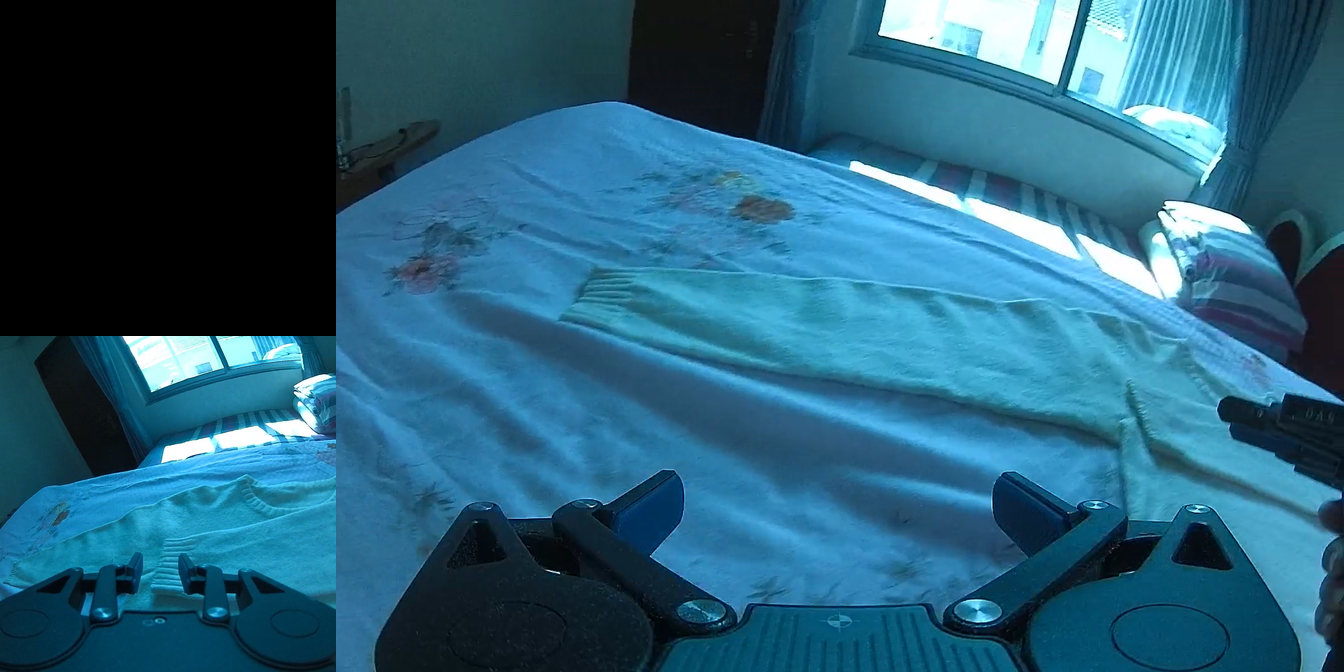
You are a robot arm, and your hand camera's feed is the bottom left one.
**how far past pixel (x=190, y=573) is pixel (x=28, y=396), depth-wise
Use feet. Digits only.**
5.6

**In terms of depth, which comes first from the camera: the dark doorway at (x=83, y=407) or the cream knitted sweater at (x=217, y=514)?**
cream knitted sweater

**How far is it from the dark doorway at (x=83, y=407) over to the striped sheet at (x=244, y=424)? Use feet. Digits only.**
6.1

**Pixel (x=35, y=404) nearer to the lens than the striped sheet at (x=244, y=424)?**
no

